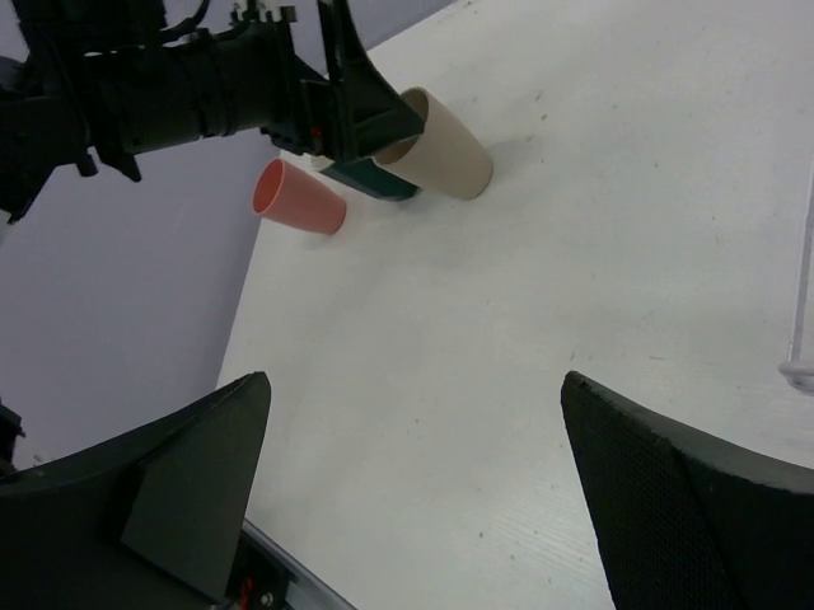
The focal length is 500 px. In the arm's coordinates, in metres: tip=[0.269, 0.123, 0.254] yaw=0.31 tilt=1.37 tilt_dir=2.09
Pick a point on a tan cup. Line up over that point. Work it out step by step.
Tan cup: pixel (445, 159)
Where the gripper would land: (700, 452)
Offset right in the image ≈ -0.134 m
Offset up in the image ≈ 0.259 m
Image right, in the arm's axes = (cos(yaw), sin(yaw)) = (cos(0.31), sin(0.31)) = (0.952, 0.305)
Image up, in the arm's axes = (-sin(yaw), cos(yaw)) = (-0.305, 0.952)
Move = offset right * image right + offset up * image up = -0.134 * (0.952, 0.305) + 0.259 * (-0.305, 0.952) = (-0.207, 0.206) m
Target = tip + move = (0.269, 0.123) + (-0.207, 0.206) = (0.062, 0.329) m
Distance to move = sqrt((-0.207)^2 + 0.206^2) = 0.292 m
Lined up to begin with (within 0.02 m)? 0.292 >= 0.02, so no
